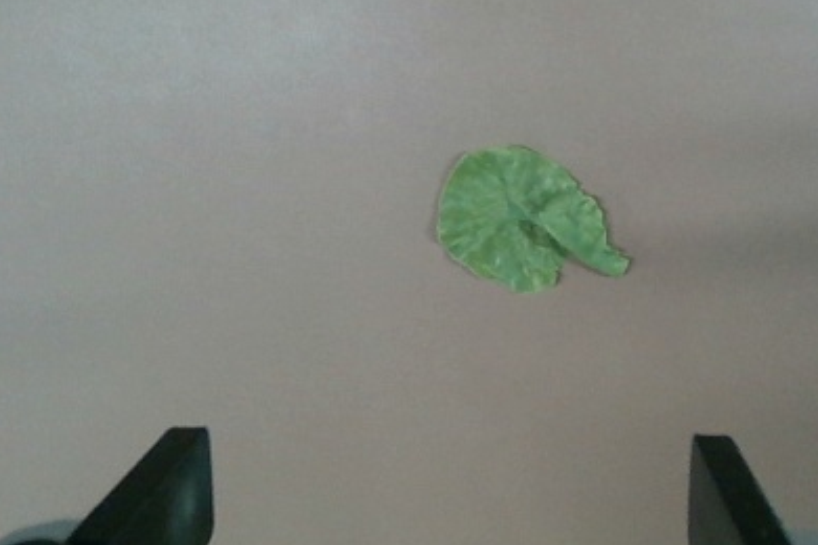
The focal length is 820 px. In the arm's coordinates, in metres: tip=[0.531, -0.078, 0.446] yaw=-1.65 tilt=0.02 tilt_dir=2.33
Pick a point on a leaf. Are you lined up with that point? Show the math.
Leaf: at (512, 216)
Where the gripper would land: (499, 189)
Gap right in the picture ≈ 0.010 m
Gap up in the picture ≈ -0.020 m
Picture right, in the arm's axes = (cos(yaw), sin(yaw)) = (cos(-1.65), sin(-1.65)) = (-0.079, -0.997)
Picture up, in the arm's axes = (-sin(yaw), cos(yaw)) = (0.997, -0.079)
Move = gap right · picture right + gap up · picture up = 0.010 · (-0.079, -0.997) + (-0.020) · (0.997, -0.079) = (-0.021, -0.008) m
Target = tip + move = (0.531, -0.078) + (-0.021, -0.008) = (0.510, -0.086) m
Distance to move = √((-0.021)² + (-0.008)²) = 0.022 m
Lined up (within 0.02 m)? 0.022 ≥ 0.02, so no
